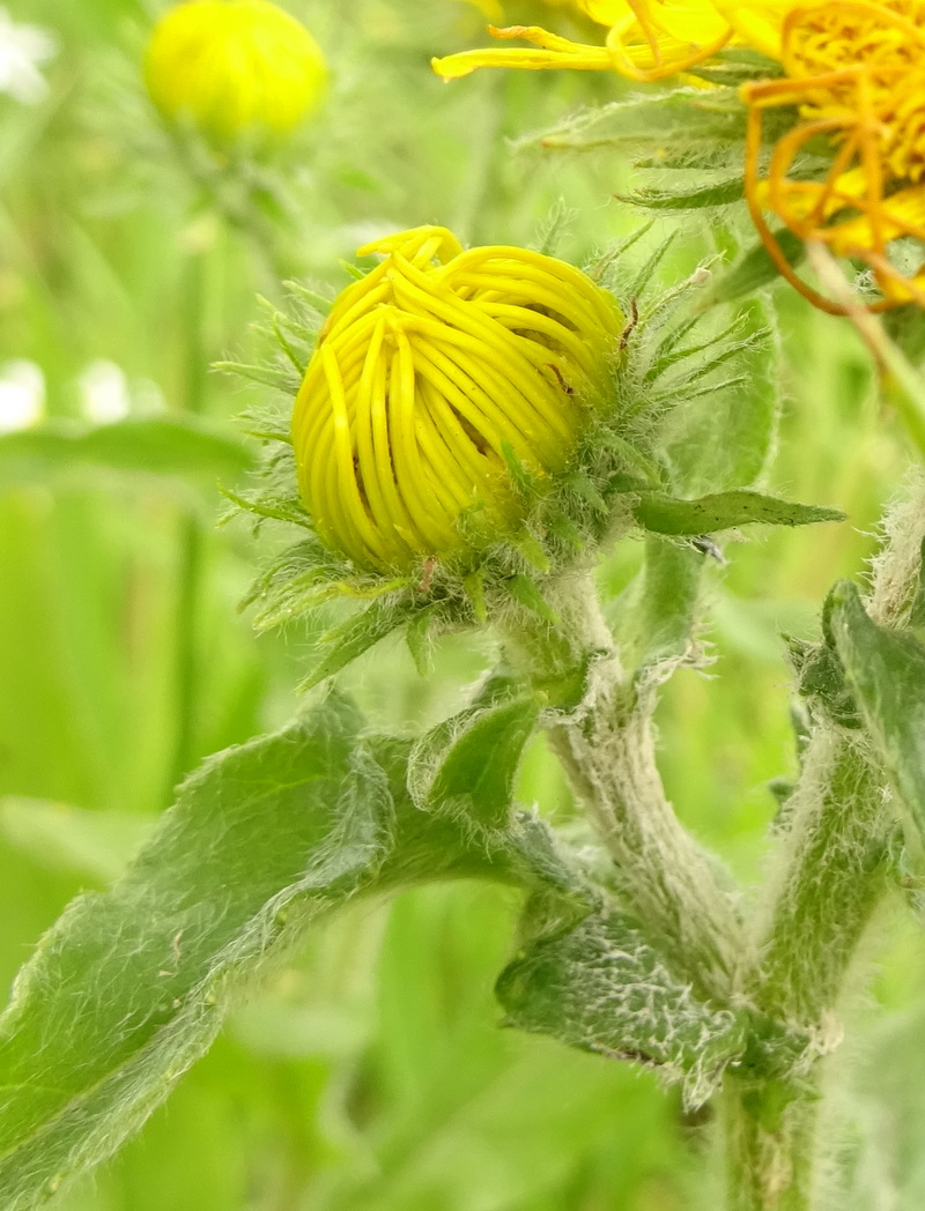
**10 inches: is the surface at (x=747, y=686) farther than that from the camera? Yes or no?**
no

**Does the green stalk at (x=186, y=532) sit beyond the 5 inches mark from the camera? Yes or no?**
yes

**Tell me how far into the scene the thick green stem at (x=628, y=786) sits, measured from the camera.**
~4.4 inches

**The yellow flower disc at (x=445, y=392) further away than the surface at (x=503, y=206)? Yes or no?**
no

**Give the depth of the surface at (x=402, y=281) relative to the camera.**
~3.9 inches

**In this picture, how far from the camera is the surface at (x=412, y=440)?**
~3.9 inches

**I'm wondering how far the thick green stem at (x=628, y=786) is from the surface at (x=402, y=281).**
~1.3 inches

